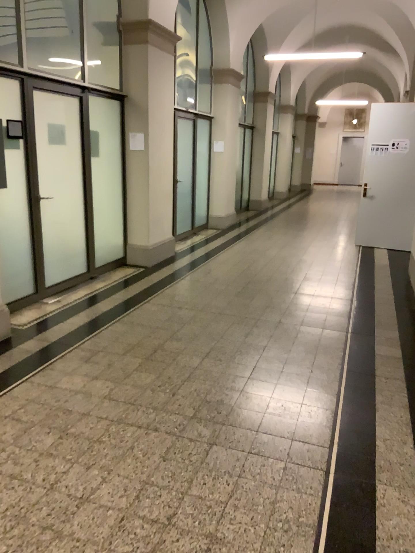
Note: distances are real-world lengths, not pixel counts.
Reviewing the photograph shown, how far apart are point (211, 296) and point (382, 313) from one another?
174 cm

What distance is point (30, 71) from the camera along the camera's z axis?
4.30 m

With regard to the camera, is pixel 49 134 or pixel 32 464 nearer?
pixel 32 464

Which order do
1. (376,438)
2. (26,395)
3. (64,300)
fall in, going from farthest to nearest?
(64,300) > (26,395) > (376,438)

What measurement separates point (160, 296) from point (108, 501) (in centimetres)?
293

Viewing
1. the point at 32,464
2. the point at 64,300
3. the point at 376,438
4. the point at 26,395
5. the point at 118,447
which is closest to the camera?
the point at 32,464

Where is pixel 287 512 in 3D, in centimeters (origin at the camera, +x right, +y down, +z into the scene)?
(36, 107, 206)

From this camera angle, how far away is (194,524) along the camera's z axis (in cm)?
196

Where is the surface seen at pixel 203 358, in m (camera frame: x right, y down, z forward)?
(-0.03, 0.68, 3.56)

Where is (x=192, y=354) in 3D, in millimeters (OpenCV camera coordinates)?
(-112, 657, 3625)

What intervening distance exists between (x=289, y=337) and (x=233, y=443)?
1613mm

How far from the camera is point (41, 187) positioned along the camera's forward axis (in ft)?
15.1

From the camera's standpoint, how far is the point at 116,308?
14.8 feet

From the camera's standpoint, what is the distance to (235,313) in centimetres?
451

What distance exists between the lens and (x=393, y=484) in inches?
89.5

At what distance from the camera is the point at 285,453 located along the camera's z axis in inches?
96.8

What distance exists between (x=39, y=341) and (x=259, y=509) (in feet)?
7.76

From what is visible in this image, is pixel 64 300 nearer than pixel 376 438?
No

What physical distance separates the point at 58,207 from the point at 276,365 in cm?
288

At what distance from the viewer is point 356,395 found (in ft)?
10.1

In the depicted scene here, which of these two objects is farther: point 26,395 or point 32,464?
point 26,395

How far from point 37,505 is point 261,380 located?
1665mm

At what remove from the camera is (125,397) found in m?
2.97
